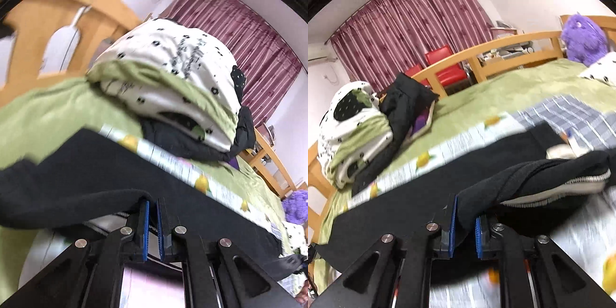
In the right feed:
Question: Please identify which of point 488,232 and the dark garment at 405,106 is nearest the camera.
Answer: Point 488,232

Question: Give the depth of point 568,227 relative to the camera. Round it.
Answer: 14 centimetres

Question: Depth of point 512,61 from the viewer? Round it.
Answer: 78 centimetres

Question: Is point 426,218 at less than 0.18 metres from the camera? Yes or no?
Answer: No

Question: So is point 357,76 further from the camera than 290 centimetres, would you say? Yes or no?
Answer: No

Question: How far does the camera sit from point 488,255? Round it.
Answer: 6 centimetres

